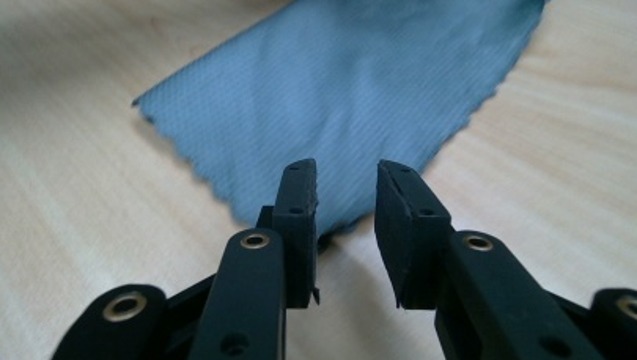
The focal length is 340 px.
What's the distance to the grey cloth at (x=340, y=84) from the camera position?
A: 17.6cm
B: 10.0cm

A: 17.6cm

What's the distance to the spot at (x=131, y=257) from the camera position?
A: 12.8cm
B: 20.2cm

A: 12.8cm

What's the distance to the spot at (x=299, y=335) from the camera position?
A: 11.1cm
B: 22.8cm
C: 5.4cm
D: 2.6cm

A: 11.1cm

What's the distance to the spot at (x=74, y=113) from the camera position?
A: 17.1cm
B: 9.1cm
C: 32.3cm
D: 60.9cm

A: 17.1cm

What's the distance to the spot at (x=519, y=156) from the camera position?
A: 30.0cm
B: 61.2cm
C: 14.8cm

C: 14.8cm

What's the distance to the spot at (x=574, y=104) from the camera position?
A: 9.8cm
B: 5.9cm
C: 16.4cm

C: 16.4cm

